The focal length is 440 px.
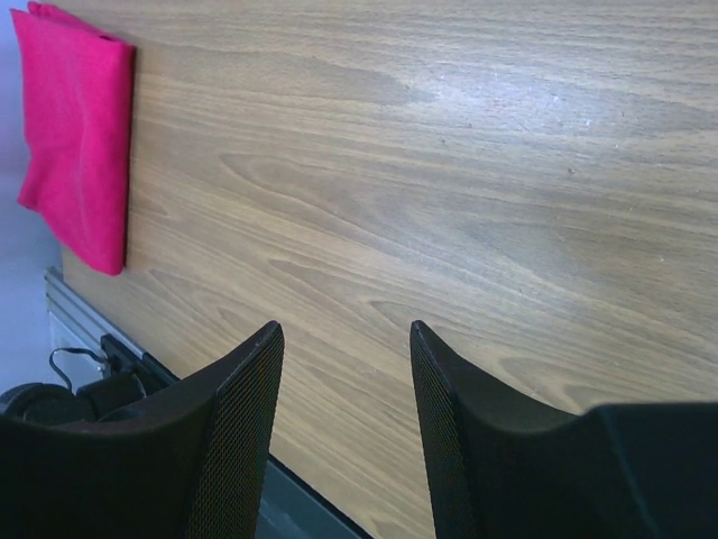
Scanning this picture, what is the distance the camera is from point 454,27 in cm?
22.3

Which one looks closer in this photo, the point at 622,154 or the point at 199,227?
the point at 622,154

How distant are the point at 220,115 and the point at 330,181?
0.124m

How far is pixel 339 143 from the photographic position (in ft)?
0.926

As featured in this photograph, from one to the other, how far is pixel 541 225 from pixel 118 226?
0.427m

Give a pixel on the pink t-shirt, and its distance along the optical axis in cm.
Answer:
(73,135), 46.1 cm

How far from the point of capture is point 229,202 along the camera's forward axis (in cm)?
36.2

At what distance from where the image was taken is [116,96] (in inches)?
15.90

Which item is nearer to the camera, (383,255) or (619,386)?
(619,386)

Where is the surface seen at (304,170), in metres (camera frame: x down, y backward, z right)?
(-0.070, -0.304, -0.040)

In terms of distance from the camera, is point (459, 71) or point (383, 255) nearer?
point (459, 71)

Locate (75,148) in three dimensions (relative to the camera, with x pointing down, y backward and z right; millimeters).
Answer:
(-132, -466, -307)

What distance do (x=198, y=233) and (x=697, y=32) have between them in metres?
0.365

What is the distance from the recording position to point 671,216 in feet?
0.603

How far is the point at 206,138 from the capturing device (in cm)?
36.4

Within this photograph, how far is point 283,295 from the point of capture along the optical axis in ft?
1.129

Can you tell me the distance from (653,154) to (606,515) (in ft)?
0.633

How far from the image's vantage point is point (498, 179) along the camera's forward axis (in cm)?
22.5
